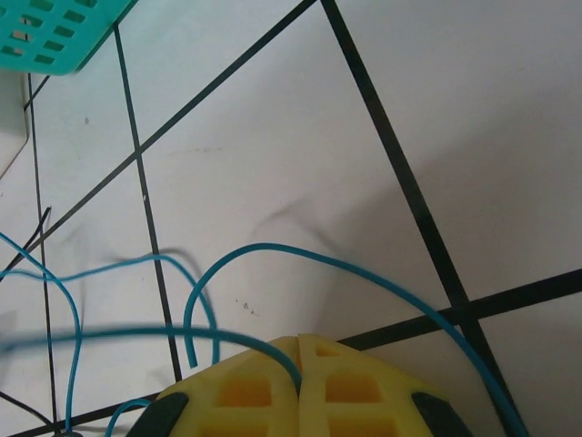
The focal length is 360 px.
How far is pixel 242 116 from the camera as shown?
0.403 feet

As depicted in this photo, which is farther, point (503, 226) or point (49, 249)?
point (49, 249)

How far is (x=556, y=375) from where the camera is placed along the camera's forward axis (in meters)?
0.068

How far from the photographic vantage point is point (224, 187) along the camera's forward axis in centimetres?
12.4

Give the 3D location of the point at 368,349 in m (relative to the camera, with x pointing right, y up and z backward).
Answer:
(0.020, -0.032, -0.090)

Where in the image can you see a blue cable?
(364, 271)

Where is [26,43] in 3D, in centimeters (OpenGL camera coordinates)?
(-12.2, 8.3, -16.4)

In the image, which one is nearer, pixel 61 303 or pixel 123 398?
pixel 123 398

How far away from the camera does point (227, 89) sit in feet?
0.421

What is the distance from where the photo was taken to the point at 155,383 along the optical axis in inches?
5.35

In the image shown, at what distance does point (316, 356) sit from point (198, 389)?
2.6cm

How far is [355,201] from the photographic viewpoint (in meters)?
0.096

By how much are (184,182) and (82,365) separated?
0.105 metres

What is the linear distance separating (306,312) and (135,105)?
0.125 meters

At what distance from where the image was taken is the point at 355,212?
95 mm

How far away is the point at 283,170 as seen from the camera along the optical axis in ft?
0.363

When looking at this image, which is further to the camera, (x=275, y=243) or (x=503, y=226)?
(x=275, y=243)
